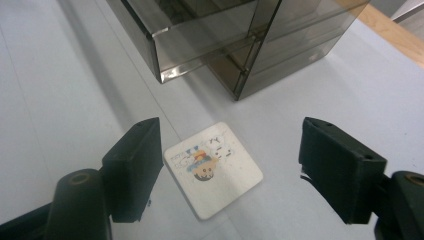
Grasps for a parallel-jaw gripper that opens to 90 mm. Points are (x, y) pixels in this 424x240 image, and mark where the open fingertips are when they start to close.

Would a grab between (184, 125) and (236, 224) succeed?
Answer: No

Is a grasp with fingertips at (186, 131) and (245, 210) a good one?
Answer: No

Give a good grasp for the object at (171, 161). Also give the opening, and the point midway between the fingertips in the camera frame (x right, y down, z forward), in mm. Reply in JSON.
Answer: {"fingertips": [[166, 195], [252, 142]], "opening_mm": 80, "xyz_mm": [1, 37, 167]}

